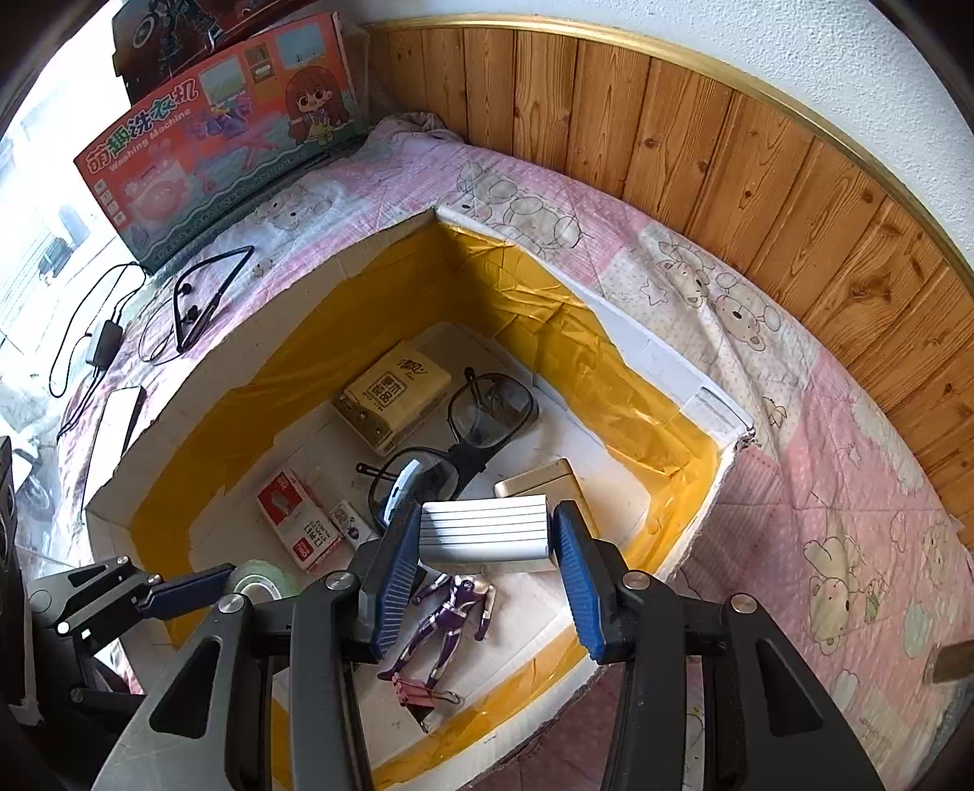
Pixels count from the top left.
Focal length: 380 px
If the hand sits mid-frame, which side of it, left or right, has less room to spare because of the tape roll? Left.
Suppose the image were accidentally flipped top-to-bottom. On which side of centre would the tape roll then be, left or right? Left.
